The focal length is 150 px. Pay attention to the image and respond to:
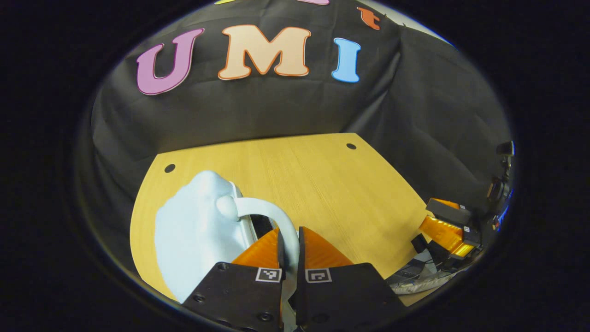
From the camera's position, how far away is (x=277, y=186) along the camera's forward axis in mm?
469

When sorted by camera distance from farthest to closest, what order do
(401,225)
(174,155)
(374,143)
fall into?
(374,143)
(174,155)
(401,225)

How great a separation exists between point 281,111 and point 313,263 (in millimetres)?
628

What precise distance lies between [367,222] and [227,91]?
70.0 centimetres

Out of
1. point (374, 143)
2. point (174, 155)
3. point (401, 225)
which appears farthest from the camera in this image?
point (374, 143)

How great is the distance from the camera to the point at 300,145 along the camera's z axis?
2.195 feet

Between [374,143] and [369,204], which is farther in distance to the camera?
[374,143]

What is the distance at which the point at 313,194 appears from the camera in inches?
18.13

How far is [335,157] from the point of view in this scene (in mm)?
627

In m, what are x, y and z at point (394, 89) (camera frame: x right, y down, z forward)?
(0.675, -0.601, 0.680)

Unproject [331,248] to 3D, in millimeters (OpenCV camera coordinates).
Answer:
(29, 69, 94)

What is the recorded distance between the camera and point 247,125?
1.950 ft

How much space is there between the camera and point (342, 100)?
0.645 m

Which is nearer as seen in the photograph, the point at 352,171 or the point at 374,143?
the point at 352,171

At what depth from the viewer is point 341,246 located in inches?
12.83

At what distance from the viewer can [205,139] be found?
1.848ft

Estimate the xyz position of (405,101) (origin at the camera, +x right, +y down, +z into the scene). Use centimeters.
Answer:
(72.8, -49.6, 65.3)

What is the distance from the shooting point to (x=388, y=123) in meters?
0.846

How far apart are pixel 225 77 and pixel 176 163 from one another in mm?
437

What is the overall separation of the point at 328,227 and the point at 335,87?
65.5 cm

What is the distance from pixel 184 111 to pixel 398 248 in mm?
930

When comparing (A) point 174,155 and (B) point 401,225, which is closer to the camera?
(B) point 401,225

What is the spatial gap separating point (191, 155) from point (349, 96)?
2.685 feet
